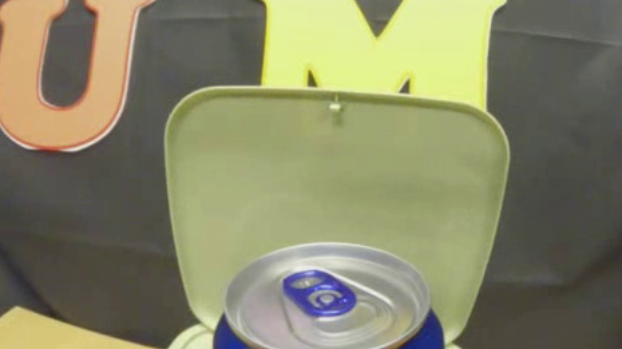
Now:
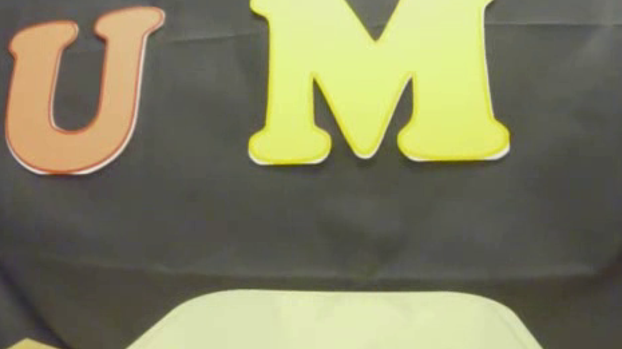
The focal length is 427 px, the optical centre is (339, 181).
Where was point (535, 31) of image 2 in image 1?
[542, 42]
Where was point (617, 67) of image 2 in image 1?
[617, 90]
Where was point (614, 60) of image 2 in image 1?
[616, 83]
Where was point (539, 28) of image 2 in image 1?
[546, 40]
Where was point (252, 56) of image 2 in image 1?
[246, 41]
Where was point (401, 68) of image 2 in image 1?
[400, 68]
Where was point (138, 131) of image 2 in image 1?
[127, 111]
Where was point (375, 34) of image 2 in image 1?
[376, 29]
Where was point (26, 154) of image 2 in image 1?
[13, 127]
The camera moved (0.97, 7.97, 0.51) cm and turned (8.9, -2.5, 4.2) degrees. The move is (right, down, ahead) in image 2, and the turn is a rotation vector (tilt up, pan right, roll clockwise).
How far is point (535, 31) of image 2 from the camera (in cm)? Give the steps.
Match in image 1: (542, 42)
Lens distortion: too large to triangulate
Estimated depth ≈ 49.1 cm
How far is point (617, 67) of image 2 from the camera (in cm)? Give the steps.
Match in image 1: (617, 90)
Lens distortion: too large to triangulate
Estimated depth ≈ 45.7 cm
